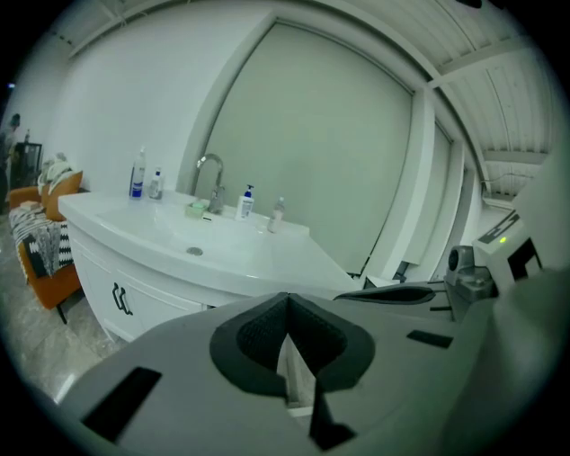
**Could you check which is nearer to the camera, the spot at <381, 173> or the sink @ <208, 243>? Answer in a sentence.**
Of the spot at <381, 173> and the sink @ <208, 243>, the lower depth value goes to the sink @ <208, 243>.

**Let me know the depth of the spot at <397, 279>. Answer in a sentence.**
From the viewpoint of this photo, the spot at <397, 279> is 143.1 cm away.

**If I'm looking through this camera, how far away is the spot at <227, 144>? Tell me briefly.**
The depth of the spot at <227, 144> is 72.1 cm.

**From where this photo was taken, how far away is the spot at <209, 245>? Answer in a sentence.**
The spot at <209, 245> has a depth from the camera of 53.1 cm.

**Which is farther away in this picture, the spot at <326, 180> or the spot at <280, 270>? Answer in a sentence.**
Looking at the spot at <326, 180> and the spot at <280, 270>, the one further back is the spot at <326, 180>.

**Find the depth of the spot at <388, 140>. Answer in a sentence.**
The camera is separated from the spot at <388, 140> by 86.2 cm.

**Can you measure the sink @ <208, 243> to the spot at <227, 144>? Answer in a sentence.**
The 3D distance between the sink @ <208, 243> and the spot at <227, 144> comes to 61.2 cm.

